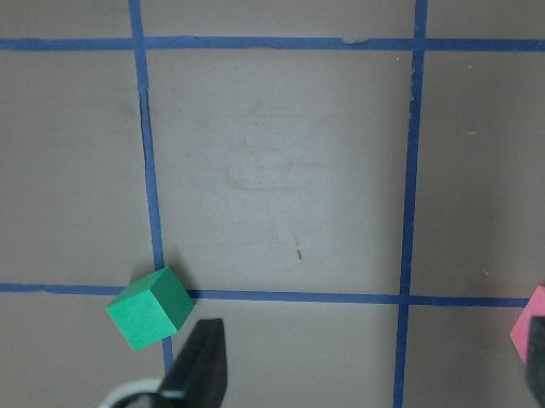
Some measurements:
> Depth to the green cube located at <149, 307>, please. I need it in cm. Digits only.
44.5
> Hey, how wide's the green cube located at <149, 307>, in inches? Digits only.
2.7
